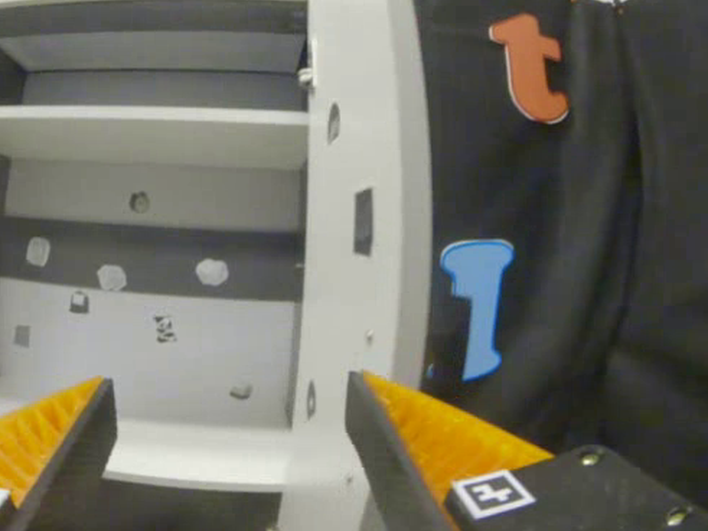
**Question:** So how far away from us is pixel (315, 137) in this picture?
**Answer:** about 42.5 centimeters

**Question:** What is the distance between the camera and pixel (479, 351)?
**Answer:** about 86.3 centimeters

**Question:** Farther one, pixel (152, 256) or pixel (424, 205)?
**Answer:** pixel (152, 256)

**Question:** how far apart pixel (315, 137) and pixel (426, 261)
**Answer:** about 26.1 centimeters

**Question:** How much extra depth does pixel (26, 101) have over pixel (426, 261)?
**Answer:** about 38.8 centimeters

